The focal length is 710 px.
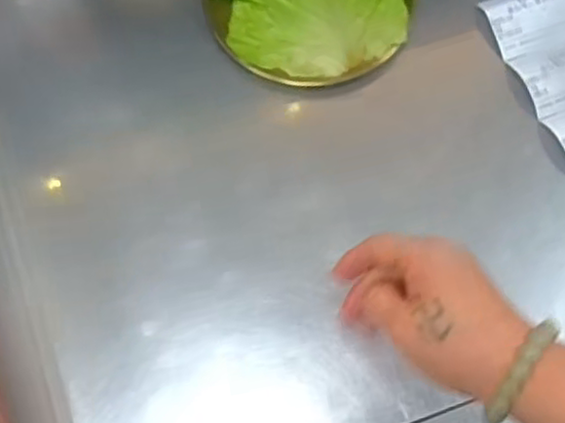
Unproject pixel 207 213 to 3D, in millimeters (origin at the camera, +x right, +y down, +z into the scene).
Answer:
(-53, 2, 516)

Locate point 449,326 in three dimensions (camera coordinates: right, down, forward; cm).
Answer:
(8.1, 5.6, 33.9)

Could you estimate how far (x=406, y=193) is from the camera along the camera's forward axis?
531 millimetres

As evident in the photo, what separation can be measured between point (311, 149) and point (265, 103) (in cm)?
5.0

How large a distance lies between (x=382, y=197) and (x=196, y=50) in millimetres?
186

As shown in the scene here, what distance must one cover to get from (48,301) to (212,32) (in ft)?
0.779

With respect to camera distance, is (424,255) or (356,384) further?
(356,384)

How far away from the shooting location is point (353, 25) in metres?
0.557

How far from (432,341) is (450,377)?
0.019 m

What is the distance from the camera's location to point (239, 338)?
494 mm

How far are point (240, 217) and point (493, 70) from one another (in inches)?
9.10

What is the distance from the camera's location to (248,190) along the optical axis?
0.521m

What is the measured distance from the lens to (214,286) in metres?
0.504

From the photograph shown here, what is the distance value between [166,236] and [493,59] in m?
0.289

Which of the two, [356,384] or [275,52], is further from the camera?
[275,52]

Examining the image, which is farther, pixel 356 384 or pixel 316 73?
pixel 316 73

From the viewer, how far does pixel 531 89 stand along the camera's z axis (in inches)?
21.15

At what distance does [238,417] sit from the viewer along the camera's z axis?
18.84 inches

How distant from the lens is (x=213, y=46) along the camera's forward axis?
0.562 meters

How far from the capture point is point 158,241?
0.514m

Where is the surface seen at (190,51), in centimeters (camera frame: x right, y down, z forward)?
(-7.0, -12.5, 56.3)

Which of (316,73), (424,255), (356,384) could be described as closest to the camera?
(424,255)

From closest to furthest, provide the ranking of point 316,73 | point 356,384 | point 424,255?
point 424,255 → point 356,384 → point 316,73
